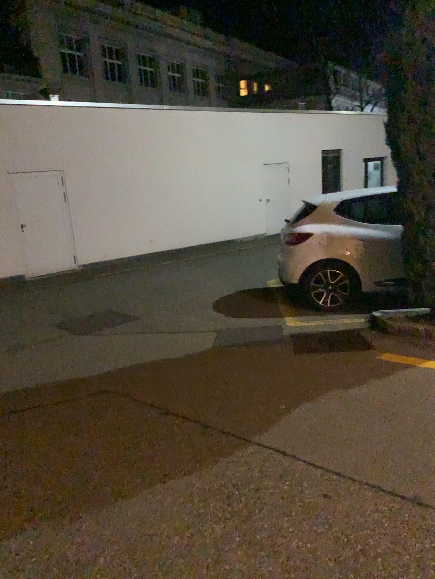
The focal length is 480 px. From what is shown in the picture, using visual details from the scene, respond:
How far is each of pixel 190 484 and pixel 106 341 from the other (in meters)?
2.69

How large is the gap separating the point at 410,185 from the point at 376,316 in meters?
1.29

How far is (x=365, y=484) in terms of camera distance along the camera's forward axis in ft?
7.64

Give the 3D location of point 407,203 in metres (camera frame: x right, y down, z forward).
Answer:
(1.64, -0.69, 4.15)

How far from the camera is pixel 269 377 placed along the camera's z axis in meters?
3.74

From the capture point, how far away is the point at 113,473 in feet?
8.69

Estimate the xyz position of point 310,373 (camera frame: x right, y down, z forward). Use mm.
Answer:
(730, 701, 3752)

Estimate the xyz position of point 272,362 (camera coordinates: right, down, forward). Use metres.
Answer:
(0.47, 0.66, 4.06)

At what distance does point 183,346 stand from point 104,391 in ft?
3.41

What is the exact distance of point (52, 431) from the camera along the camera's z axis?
10.4ft

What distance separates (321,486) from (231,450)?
1.96 ft

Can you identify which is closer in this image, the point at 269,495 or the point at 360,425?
the point at 269,495

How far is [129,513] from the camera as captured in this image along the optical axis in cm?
230

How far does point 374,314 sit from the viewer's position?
4727 millimetres

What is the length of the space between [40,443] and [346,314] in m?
3.13

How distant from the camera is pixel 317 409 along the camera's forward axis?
314 cm

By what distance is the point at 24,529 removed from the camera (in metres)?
2.26

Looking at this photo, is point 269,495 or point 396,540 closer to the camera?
point 396,540

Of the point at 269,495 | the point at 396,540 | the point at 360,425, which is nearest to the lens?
the point at 396,540

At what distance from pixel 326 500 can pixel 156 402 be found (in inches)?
61.7

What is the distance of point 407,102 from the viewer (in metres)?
4.04

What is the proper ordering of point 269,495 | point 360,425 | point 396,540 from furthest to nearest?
point 360,425
point 269,495
point 396,540
